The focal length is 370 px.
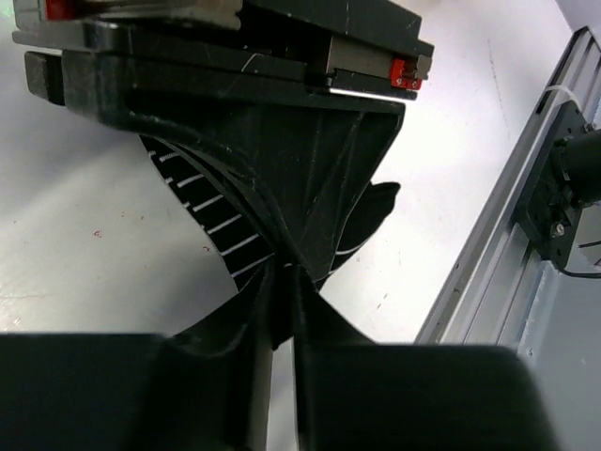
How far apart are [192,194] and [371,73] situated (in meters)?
0.091

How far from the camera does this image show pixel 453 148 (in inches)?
10.89

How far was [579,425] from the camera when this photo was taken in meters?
0.288

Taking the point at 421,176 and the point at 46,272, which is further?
the point at 421,176

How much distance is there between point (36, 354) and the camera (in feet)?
0.107

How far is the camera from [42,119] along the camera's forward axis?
0.137m

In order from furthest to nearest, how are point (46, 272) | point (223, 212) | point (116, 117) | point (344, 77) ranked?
1. point (223, 212)
2. point (46, 272)
3. point (344, 77)
4. point (116, 117)

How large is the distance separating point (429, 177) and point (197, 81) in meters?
0.215

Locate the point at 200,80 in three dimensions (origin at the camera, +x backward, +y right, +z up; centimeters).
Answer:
(-7.0, -1.9, 2.8)

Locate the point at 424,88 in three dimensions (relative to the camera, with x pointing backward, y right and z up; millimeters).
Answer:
(-273, 94, 104)

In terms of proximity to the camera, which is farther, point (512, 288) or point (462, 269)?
point (512, 288)

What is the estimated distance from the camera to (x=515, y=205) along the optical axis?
0.305m

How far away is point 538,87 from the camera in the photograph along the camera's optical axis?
0.385 meters

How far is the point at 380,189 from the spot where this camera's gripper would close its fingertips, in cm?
6.1

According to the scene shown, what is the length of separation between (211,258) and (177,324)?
3.1cm

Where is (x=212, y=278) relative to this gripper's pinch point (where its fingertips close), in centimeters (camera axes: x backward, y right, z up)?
(-1.1, -3.2, -0.4)

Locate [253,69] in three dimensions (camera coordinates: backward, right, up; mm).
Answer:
(-76, -10, 33)

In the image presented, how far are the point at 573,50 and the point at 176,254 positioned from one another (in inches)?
22.02

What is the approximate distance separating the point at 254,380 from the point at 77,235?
0.099 m

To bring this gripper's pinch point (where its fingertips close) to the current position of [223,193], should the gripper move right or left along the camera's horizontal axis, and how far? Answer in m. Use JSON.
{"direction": "left", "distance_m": 0.022}

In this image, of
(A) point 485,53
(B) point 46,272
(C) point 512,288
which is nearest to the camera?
(B) point 46,272

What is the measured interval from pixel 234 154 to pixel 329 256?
71 millimetres

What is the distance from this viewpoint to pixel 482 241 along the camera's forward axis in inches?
10.70

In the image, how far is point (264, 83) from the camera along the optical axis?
80 millimetres

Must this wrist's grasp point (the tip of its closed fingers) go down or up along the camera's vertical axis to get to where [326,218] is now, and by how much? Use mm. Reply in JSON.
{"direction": "up", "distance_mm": 21}

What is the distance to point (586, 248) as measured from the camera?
1.194 feet

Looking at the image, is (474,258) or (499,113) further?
(499,113)
